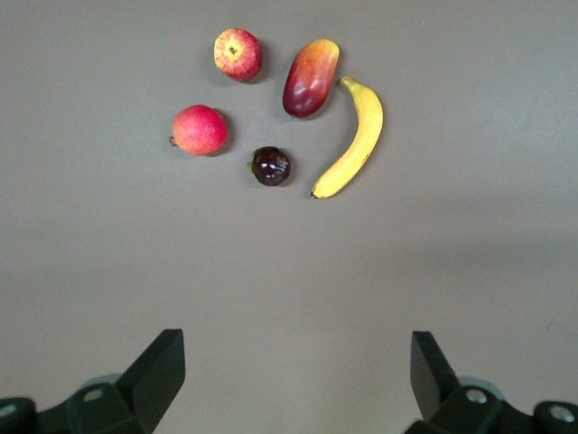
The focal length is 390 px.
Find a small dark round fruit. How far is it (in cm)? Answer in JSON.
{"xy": [271, 164], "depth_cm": 57.3}
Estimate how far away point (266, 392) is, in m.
0.675
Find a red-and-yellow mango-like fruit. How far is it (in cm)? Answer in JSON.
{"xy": [310, 78], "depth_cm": 55.1}
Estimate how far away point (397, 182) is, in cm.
61.6
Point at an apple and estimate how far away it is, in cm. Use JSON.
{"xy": [239, 54], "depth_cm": 54.6}
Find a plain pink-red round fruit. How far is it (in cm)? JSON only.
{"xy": [198, 130], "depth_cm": 56.2}
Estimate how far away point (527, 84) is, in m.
0.586
